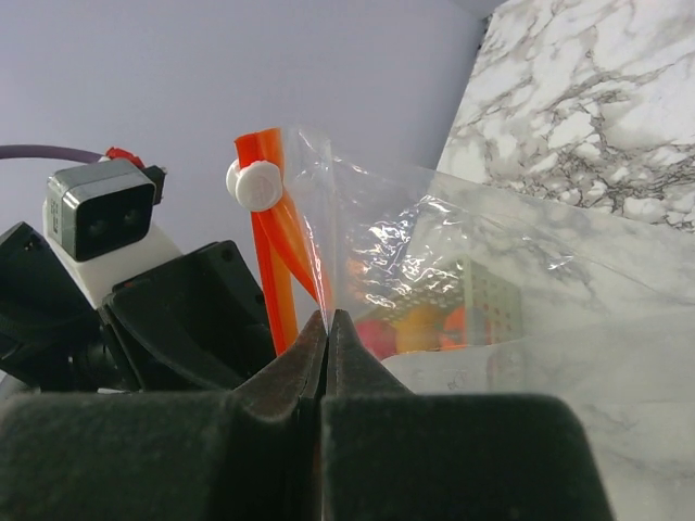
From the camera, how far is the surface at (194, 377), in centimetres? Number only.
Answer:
19
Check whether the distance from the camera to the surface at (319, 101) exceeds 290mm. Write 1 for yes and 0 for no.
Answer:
1
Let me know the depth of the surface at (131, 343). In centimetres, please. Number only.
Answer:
20
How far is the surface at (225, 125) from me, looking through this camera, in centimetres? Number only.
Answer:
66
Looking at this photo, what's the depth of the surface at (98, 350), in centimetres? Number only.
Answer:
26
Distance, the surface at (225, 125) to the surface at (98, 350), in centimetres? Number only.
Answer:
48
